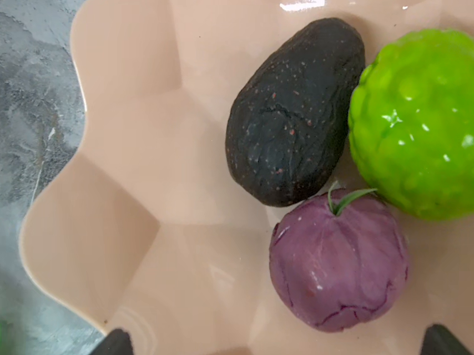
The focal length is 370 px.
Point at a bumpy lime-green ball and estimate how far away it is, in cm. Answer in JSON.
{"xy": [438, 118], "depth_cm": 13.2}
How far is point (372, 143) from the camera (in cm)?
14.6
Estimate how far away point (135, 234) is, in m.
0.171
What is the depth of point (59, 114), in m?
0.239
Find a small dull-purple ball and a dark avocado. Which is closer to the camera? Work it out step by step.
Small dull-purple ball: pixel (338, 259), depth ≈ 14.0 cm
Dark avocado: pixel (286, 132), depth ≈ 16.1 cm
Compare the depths: 14.0 < 16.1
Closer: small dull-purple ball
